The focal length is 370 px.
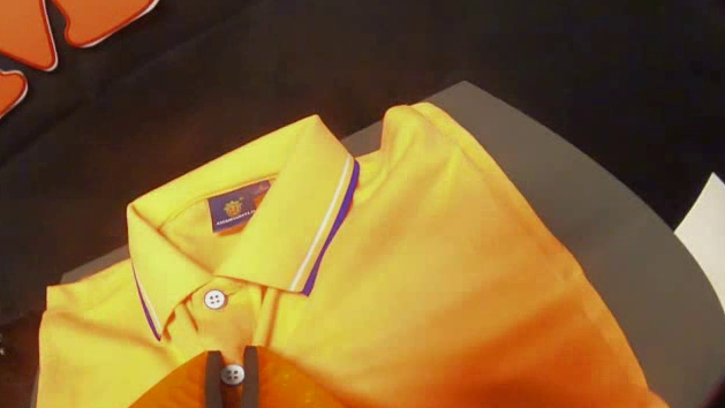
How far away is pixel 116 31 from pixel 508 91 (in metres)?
0.859

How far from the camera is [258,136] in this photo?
64.8 centimetres

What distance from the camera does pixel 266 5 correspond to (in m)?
0.498

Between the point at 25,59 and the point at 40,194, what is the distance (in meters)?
0.308

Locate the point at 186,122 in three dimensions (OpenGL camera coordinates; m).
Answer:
(-0.293, 0.162, -0.566)

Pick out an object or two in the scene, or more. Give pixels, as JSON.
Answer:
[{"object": "folded yellow polo shirt", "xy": [407, 317]}]

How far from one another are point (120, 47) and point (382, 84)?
47.6cm

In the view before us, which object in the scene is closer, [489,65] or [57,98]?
[57,98]

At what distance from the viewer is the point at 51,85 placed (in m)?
0.399

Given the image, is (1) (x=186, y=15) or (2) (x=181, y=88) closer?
(1) (x=186, y=15)

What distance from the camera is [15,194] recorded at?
46.7 cm

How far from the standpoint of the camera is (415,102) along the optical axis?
0.750 m

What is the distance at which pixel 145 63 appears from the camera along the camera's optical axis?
1.530ft

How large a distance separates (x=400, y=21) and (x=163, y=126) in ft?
1.607

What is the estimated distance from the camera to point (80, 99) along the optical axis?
44.2 centimetres

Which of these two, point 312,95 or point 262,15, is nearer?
point 262,15

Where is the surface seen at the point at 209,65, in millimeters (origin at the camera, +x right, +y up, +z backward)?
(-231, 260, -520)

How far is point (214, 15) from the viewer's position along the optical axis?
47.2 cm
